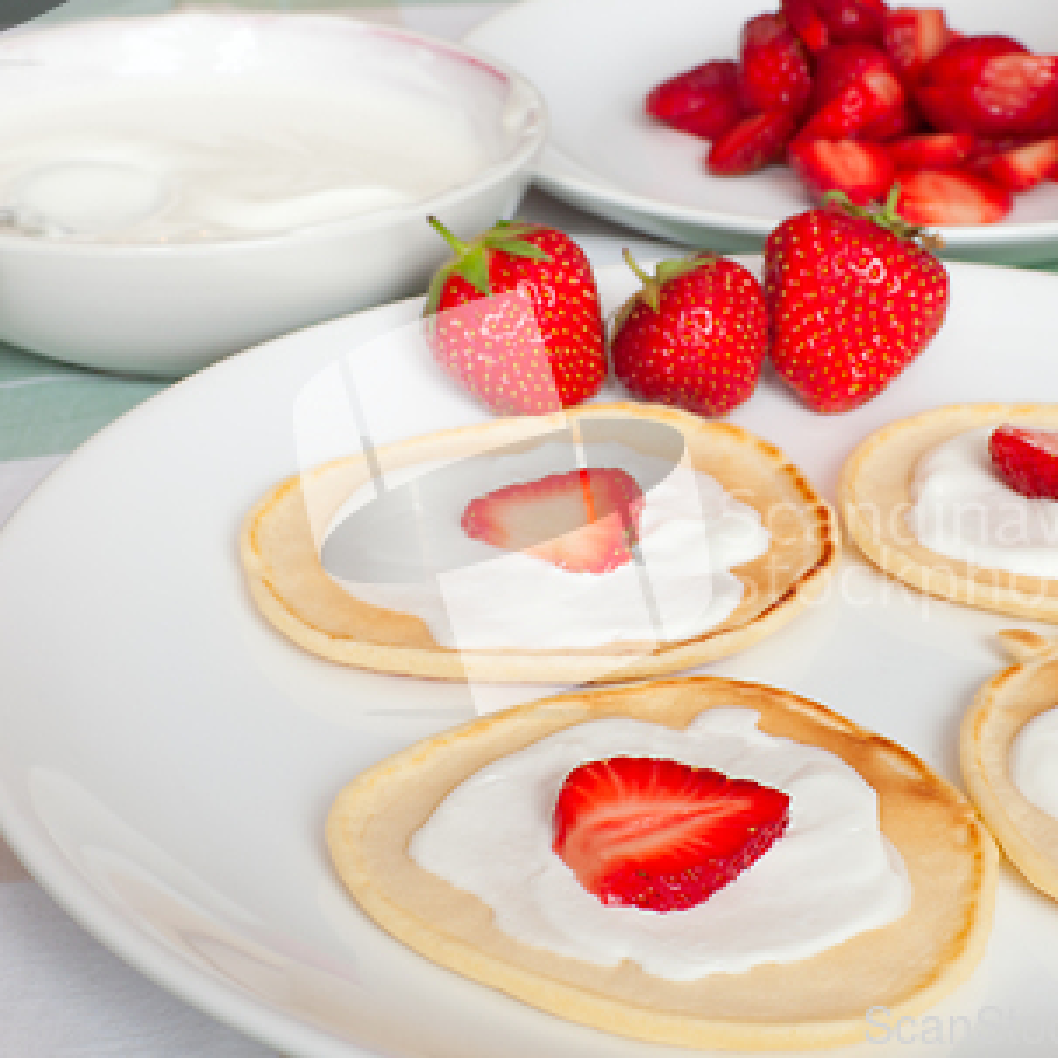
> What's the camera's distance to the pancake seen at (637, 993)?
The depth is 310 millimeters.
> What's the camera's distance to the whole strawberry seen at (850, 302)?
The depth is 425 millimeters.
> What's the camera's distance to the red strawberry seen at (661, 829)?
The depth is 322 millimeters.
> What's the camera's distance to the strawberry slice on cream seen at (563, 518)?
The depth is 390 millimeters.
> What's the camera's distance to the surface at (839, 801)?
The depth is 337 millimeters.
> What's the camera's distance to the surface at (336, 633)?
The depth is 370 millimeters.
